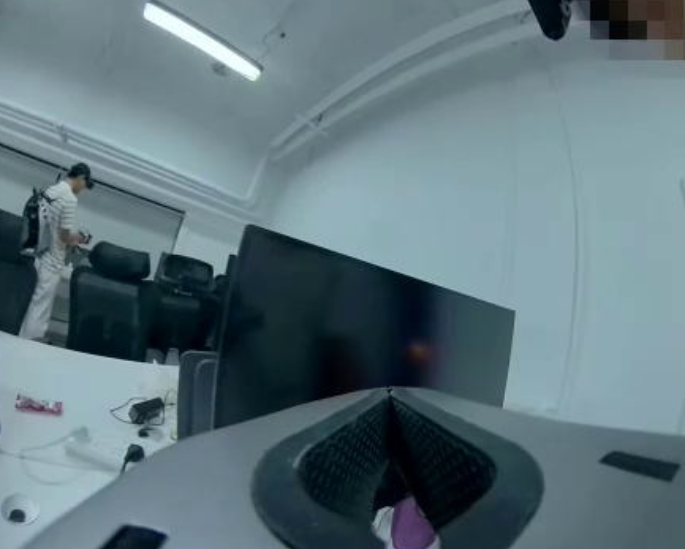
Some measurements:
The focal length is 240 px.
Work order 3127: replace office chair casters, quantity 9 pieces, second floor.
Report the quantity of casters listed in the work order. The work order lists 9 pieces.
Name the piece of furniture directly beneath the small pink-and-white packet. A white table
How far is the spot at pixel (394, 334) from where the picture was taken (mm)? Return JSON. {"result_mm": 305}
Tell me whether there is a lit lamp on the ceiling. Yes, there is one.
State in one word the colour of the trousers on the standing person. White
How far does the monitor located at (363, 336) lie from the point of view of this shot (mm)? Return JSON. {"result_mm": 281}
